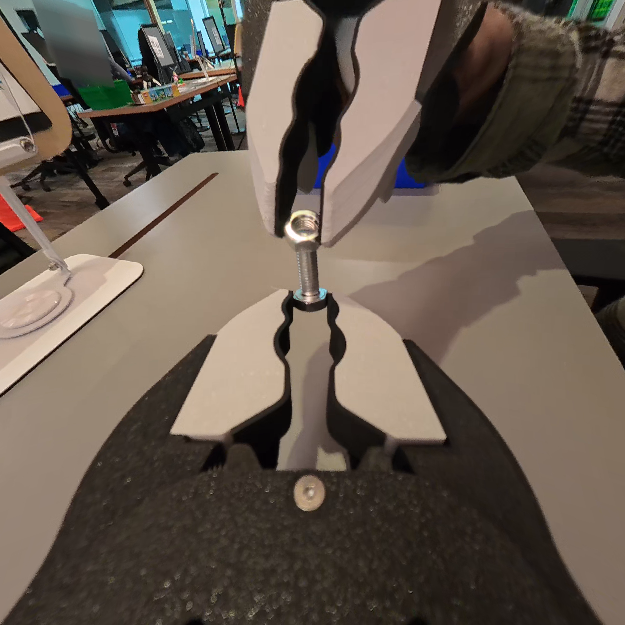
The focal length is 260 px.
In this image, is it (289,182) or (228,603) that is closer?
(228,603)

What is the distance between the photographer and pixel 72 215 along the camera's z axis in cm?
254.9

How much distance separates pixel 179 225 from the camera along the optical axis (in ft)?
1.489

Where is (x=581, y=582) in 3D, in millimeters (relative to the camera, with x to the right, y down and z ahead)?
(134, 134, 130)

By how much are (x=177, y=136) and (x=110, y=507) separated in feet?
10.931

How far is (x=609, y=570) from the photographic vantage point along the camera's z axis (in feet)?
0.433

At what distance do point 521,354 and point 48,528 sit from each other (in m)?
0.367

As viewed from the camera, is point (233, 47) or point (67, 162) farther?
point (67, 162)

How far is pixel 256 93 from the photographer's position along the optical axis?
4.22 inches

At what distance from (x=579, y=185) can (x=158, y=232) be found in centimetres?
259.9

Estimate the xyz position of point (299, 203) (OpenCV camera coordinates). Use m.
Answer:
(-0.022, -0.189, 0.453)

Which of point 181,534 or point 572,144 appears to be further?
point 572,144

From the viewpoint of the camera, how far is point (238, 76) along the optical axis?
2496 mm

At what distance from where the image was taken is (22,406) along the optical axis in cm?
24.0

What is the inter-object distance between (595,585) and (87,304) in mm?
485

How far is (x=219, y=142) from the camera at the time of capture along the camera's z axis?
2.991 m

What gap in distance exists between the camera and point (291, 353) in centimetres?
24.5
